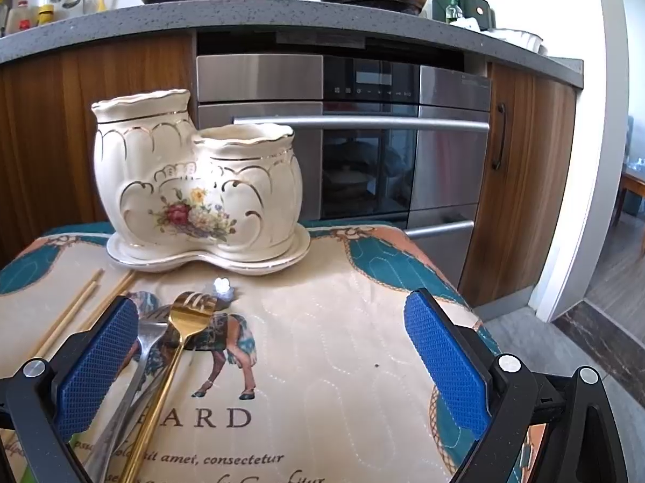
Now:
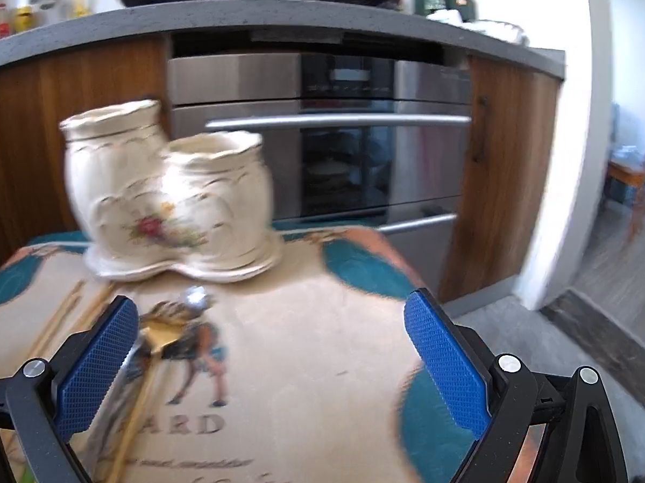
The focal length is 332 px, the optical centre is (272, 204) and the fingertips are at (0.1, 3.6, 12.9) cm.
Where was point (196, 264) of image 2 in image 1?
[223, 255]
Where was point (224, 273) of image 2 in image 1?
[252, 264]
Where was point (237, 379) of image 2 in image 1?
[265, 372]
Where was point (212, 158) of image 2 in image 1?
[247, 143]
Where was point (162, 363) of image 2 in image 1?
[186, 354]
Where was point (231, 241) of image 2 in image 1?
[260, 232]
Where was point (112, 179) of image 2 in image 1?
[140, 164]
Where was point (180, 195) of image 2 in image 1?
[212, 181]
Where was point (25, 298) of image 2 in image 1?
[39, 287]
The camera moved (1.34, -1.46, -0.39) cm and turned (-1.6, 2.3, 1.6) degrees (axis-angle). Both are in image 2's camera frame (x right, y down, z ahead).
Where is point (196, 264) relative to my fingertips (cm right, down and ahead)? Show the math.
Match in image 1: (223, 255)
Lens distortion: too large to triangulate
Depth: about 26.7 cm
Right of the camera: about -6.3 cm
Down from the camera: about 5.0 cm
Offset = (right, down, depth) - fingertips = (-6.3, 5.0, 26.7) - (0.1, 3.6, 12.9) = (-6.4, 1.4, 13.8) cm
Would the fingertips close on that exact spot? no
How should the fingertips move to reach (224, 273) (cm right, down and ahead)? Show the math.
Match in image 1: (252, 264)
Lens distortion: small
With the camera's turn undone = (252, 264) rotated by (1.6, -2.3, -1.6) degrees = (240, 255)
Shift in y = 255 - 273 = -18 px
Pixels from centre = 255 - 204 = 51 px
Depth = (focal length * move down - pixels from centre * move ahead) / shift = (332 * (-1.46) - 51 * (-0.39)) / (-18) = (-484.72 - (-19.89)) / (-18) = -464.83 / (-18) = 25.8 cm
Right of the camera: about -3.8 cm
Down from the camera: about 5.5 cm
Offset = (right, down, depth) - fingertips = (-3.8, 5.5, 25.8) - (0.1, 3.6, 12.9) = (-3.9, 1.9, 12.9) cm
Would the fingertips close on that exact spot? no
